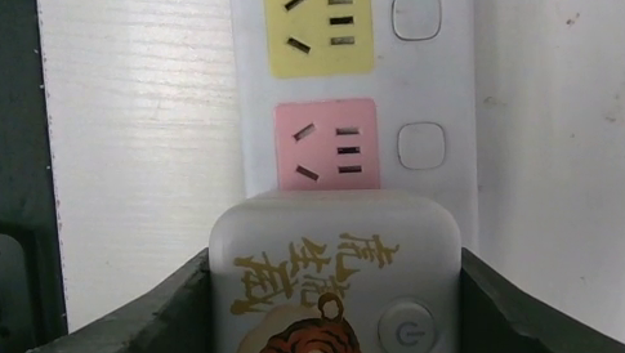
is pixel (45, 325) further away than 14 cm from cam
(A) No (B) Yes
(B) Yes

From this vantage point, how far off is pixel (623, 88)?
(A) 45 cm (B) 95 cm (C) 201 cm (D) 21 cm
(D) 21 cm

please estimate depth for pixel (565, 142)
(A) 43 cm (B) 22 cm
(B) 22 cm

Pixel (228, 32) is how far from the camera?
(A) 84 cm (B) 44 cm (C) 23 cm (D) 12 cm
(C) 23 cm

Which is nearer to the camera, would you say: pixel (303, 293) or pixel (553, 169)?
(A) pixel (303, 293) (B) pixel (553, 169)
(A) pixel (303, 293)

